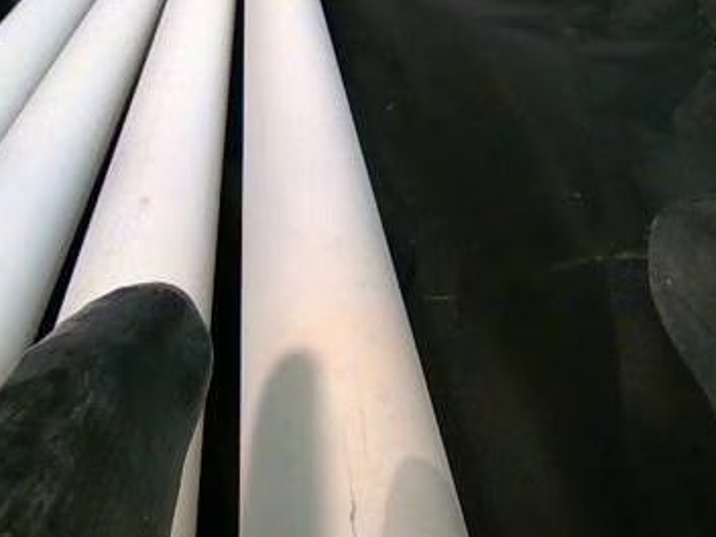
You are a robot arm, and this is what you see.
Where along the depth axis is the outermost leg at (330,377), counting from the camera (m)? 0.158 metres
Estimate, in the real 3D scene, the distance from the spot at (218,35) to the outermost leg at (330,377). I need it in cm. 17.0 centimetres
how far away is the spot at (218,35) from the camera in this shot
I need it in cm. 28.6 centimetres
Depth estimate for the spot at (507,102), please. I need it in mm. 232 millimetres
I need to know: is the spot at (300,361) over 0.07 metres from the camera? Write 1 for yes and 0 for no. 1
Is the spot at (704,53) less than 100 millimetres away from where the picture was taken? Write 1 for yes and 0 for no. 0
